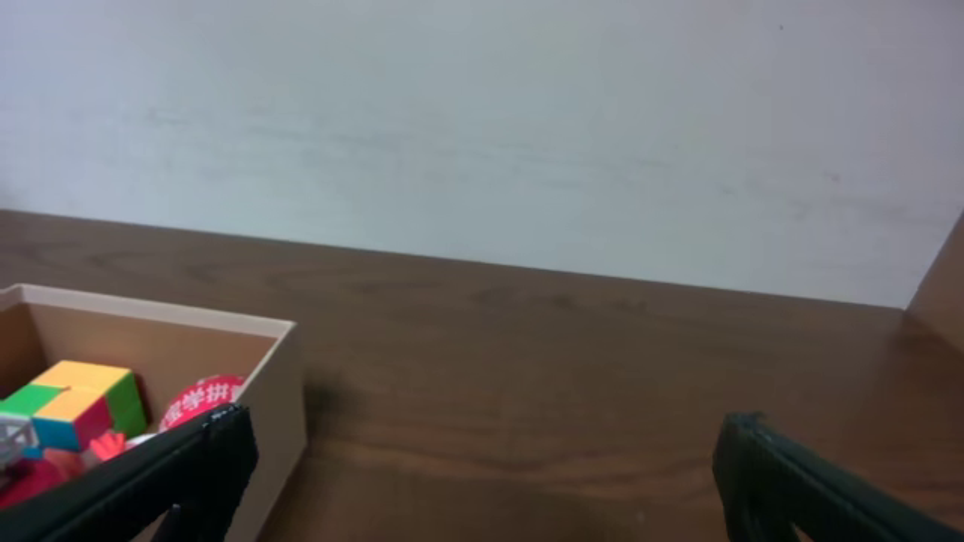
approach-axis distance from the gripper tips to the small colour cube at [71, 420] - 14.6 centimetres
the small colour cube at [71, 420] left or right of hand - left
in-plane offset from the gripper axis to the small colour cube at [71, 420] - 23.7 centimetres to the left and 12.6 centimetres down
